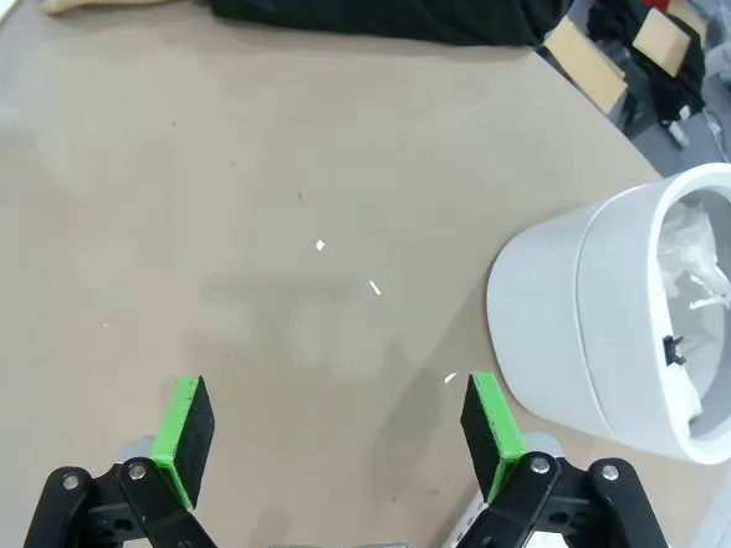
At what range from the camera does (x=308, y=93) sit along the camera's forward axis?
258 millimetres

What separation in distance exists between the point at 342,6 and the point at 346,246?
15.0 centimetres

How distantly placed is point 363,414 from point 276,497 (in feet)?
0.231

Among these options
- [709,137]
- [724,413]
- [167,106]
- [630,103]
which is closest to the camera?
[724,413]

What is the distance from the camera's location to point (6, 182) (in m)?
0.213

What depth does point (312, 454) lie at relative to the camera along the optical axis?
0.783ft

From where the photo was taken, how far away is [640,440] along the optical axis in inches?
6.60

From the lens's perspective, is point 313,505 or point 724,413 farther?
point 313,505

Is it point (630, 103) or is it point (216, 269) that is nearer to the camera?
point (216, 269)

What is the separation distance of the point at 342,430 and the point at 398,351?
55mm

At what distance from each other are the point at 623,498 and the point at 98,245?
0.858 ft

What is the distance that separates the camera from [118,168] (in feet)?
0.756

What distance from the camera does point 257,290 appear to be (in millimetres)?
242

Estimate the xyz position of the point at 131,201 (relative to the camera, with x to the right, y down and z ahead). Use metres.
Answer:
(-0.133, -0.041, 0.231)

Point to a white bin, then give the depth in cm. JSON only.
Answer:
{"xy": [601, 331], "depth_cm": 16.7}

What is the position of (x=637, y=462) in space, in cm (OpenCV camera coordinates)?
(20.9, 14.6, 28.3)

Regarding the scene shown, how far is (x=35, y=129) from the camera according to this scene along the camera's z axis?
220 millimetres

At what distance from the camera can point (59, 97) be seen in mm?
225
